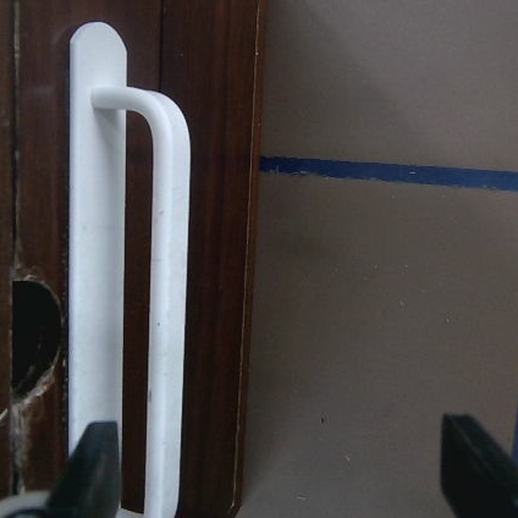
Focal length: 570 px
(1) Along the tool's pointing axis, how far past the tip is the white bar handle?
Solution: 3.3 centimetres
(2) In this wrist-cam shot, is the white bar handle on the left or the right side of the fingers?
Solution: Left
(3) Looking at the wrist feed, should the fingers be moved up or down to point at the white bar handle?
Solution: Up
